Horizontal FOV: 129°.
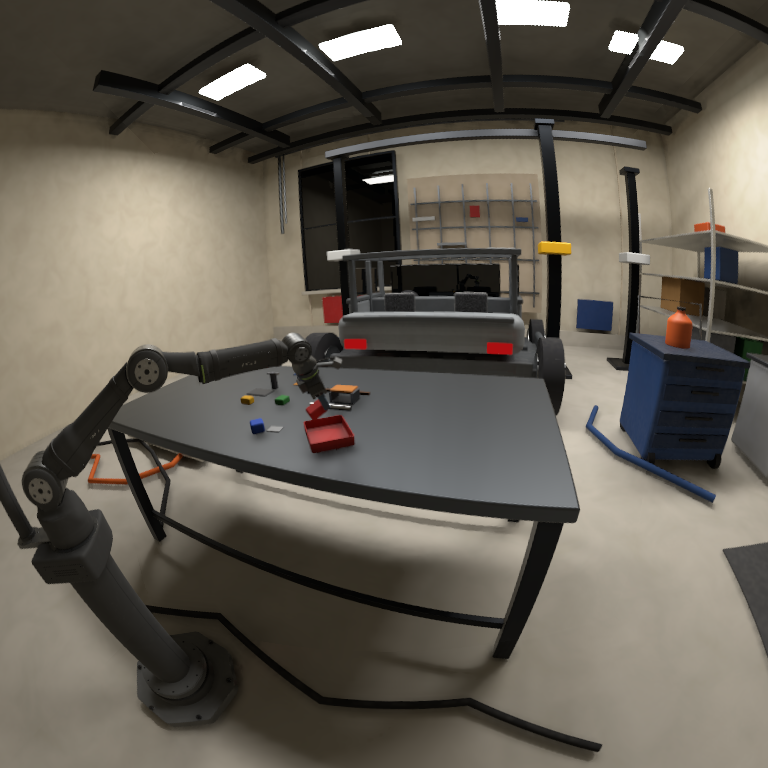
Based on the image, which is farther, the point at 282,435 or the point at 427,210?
the point at 427,210

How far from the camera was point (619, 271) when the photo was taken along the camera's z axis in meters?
5.091

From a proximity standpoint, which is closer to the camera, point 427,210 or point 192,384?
point 192,384

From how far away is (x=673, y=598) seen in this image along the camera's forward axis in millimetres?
978

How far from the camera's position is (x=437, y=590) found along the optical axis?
1.376 m

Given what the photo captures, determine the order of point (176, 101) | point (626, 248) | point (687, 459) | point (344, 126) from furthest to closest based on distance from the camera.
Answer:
point (344, 126) > point (626, 248) > point (176, 101) > point (687, 459)

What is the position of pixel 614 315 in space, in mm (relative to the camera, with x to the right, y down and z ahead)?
(4401, -1308, 5389)

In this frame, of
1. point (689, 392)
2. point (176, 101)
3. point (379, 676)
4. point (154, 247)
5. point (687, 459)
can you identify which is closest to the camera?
point (379, 676)

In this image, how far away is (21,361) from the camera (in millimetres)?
2560

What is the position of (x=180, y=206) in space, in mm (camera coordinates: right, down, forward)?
(-3670, -3201, 4802)

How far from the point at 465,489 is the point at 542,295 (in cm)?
601.9

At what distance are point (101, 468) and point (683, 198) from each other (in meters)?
9.013

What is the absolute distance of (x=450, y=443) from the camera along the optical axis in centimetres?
103.0

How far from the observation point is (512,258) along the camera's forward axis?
116.86 inches

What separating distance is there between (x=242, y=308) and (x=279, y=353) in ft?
22.252

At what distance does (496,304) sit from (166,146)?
611.1cm

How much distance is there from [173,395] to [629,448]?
3.314m

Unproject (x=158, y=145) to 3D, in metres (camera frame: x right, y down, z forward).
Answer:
(-3.907, -4.133, 3.954)

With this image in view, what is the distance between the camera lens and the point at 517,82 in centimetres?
316.9

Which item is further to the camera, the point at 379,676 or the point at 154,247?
the point at 154,247

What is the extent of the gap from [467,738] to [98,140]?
7.048 metres

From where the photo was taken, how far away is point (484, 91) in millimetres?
4046

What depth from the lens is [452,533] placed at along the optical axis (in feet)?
5.718
